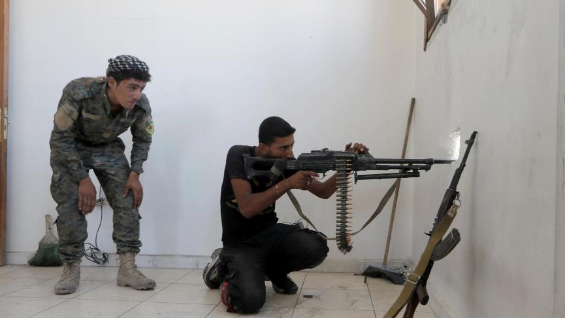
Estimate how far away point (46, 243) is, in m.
3.414
